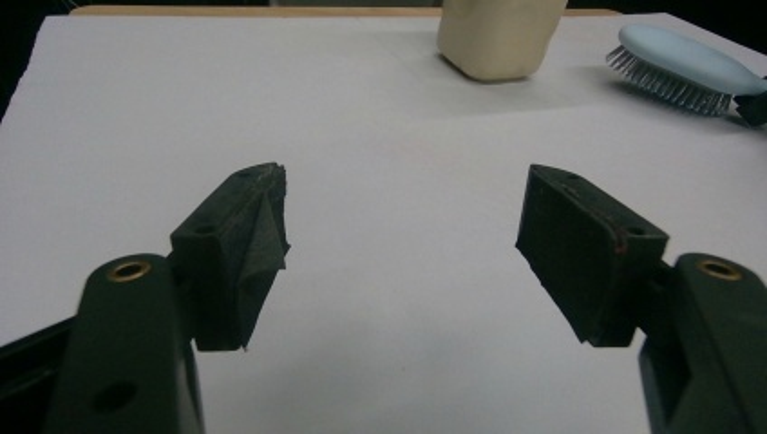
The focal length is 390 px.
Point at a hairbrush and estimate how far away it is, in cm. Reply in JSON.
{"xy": [688, 62], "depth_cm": 34.3}
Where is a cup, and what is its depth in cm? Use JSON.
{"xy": [498, 35], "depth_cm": 31.2}
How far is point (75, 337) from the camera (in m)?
0.057
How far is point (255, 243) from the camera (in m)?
0.088
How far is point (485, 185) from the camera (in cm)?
24.0
